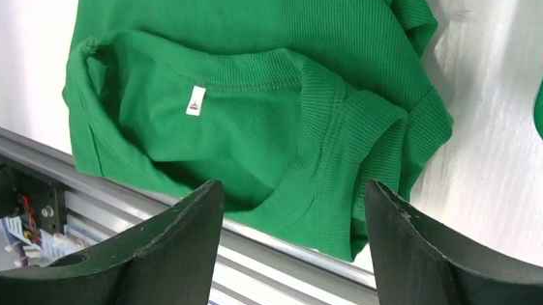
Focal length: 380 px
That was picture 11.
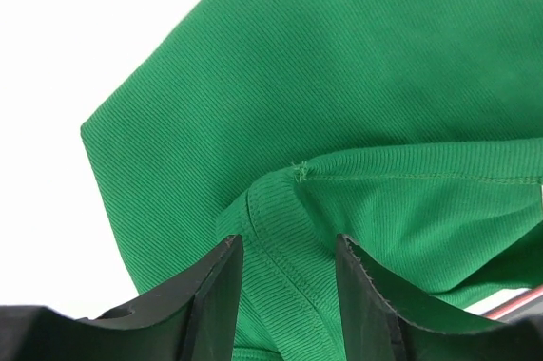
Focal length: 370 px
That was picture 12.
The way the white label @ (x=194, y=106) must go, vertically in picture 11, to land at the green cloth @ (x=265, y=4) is up.
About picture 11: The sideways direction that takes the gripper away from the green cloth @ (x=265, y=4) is right.
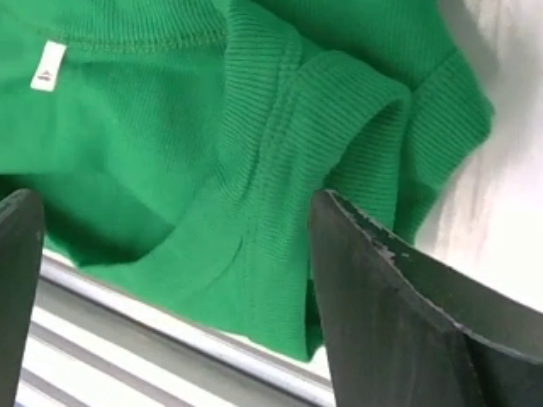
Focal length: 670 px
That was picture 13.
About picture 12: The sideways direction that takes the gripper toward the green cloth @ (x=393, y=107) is right.
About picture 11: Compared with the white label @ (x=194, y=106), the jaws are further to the right in the image.
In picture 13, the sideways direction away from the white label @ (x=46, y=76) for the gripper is right.
